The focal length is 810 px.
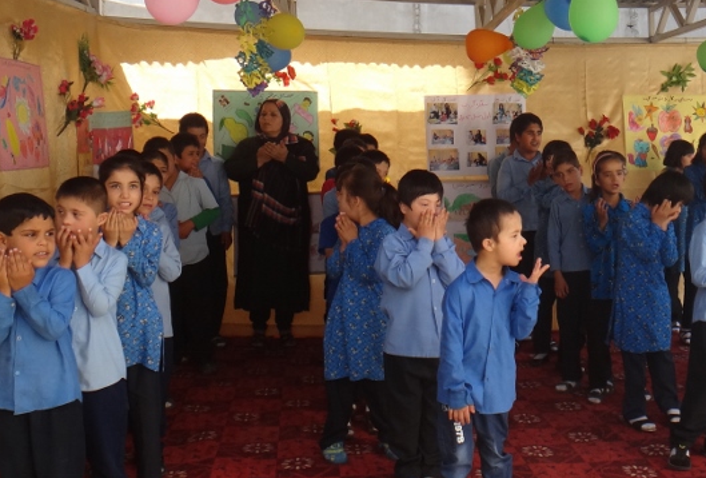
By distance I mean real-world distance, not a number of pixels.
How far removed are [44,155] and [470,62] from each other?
115 inches

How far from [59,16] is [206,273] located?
1792 millimetres

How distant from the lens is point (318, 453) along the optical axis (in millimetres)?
3588

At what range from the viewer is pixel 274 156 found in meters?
5.11

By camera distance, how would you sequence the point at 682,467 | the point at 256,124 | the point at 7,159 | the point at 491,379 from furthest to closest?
the point at 256,124 → the point at 7,159 → the point at 682,467 → the point at 491,379

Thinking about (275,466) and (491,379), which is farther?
(275,466)

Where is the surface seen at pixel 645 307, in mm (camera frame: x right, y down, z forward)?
(1327, 314, 3558)

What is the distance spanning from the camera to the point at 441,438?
8.74 ft

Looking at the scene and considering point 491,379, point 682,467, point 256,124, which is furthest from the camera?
point 256,124

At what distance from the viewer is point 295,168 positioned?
522cm

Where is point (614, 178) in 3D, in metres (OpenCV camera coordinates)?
(1.31, -0.30, 3.93)

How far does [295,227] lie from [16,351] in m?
2.91

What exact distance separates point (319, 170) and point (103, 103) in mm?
1486

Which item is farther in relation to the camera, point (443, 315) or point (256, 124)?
point (256, 124)

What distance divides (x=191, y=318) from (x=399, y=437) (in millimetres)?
2104

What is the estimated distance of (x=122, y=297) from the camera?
304cm

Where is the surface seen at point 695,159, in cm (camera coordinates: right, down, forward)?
(243, -56, 549)

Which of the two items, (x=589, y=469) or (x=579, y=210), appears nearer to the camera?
(x=589, y=469)

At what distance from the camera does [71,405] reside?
2634 mm

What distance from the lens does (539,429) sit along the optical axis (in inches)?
150

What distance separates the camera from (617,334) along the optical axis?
370 centimetres

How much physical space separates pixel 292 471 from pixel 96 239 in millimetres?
1316

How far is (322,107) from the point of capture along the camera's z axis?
19.2 ft
